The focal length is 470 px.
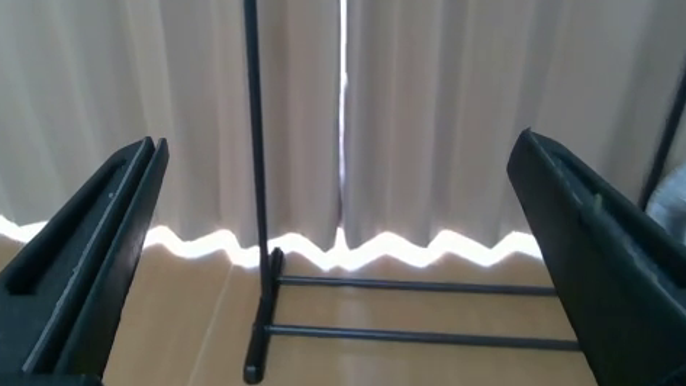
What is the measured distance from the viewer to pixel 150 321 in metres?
1.07

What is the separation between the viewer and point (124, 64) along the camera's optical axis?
1.05 meters

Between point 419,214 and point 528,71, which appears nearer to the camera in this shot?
point 528,71

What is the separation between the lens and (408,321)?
1097 millimetres

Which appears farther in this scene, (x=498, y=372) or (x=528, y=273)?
(x=528, y=273)

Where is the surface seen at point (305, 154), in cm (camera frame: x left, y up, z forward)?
(10.0, 9.9, 117.3)

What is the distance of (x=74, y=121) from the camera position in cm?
113.4

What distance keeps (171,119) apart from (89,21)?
0.927 feet

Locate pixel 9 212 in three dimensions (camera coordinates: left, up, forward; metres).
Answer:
(0.968, -0.058, 1.277)

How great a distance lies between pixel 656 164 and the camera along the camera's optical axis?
890 millimetres

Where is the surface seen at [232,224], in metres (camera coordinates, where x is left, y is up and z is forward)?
(0.308, -0.083, 1.277)

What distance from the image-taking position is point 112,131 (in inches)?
44.91

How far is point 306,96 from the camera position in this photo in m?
1.09

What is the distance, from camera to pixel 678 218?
75.8cm

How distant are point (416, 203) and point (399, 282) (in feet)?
0.66

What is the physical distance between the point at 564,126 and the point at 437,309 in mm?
510

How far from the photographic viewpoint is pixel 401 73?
1.06 meters

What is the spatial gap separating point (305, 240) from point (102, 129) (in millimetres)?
604

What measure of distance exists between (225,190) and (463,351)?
687mm

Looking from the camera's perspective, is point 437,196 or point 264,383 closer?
point 264,383

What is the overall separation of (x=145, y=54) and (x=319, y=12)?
41.4 cm
